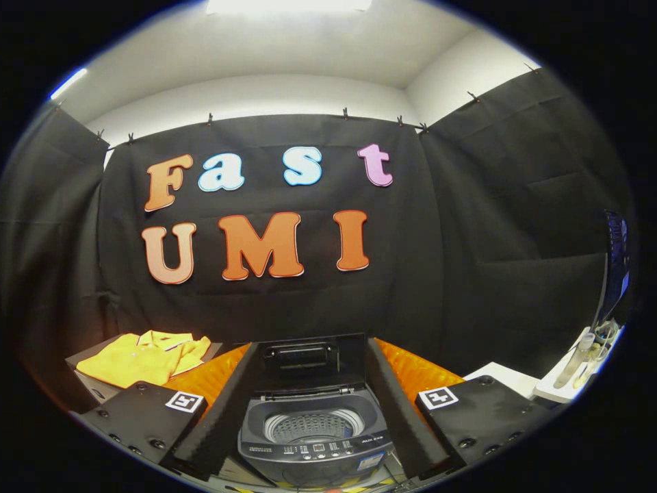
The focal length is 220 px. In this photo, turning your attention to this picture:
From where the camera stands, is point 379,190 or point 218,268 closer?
point 218,268

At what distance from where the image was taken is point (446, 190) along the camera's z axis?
3.468 ft

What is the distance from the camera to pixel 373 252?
1.059m

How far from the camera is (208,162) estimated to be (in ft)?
3.030

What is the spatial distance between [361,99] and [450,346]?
1.911m

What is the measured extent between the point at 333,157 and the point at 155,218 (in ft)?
3.244

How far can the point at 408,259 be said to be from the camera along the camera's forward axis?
108.5 cm

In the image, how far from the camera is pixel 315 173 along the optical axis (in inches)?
40.72

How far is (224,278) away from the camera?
2.971ft

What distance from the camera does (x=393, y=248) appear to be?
1.083 m

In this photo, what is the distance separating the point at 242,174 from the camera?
95.9 cm

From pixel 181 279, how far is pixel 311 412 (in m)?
0.861

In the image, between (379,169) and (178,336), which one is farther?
(379,169)

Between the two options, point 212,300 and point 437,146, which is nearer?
point 212,300

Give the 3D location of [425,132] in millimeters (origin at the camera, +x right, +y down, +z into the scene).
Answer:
(643, -847, 1144)

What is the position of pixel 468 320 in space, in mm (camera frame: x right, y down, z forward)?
(736, 430, 912)

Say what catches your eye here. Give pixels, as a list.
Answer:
- folded yellow polo shirt [144, 356]
- dark screen [615, 267]
- white stand [579, 370]
- small grey washing machine [311, 428]

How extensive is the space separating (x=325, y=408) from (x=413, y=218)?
1066mm
